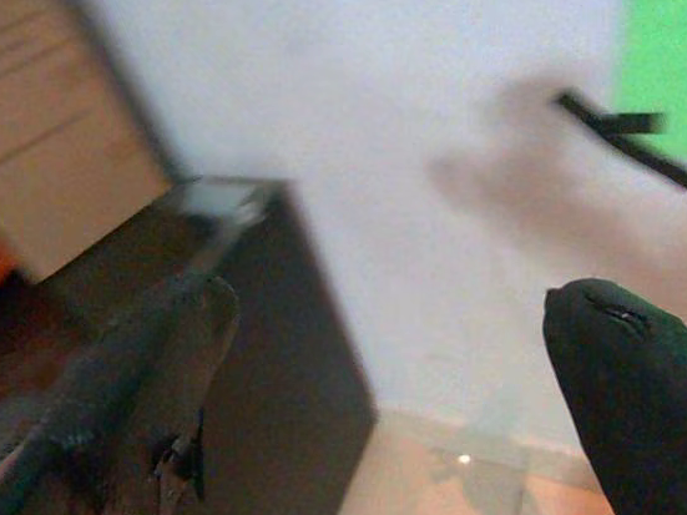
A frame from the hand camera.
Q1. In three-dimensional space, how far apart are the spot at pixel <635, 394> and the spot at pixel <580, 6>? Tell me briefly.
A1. Straight line: 33.7 centimeters.

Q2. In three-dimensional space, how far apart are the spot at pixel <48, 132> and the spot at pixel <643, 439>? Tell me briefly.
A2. Straight line: 50.1 centimeters.

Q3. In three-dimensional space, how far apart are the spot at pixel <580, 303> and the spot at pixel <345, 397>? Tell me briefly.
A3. Straight line: 69.3 centimeters.

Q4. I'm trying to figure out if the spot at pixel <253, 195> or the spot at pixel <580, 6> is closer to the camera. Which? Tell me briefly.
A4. Pretty sure it's the spot at pixel <580, 6>.

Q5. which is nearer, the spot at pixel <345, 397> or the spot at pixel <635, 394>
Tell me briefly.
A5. That would be the spot at pixel <635, 394>.

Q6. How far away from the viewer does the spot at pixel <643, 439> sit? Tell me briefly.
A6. That's 7.0 centimeters.

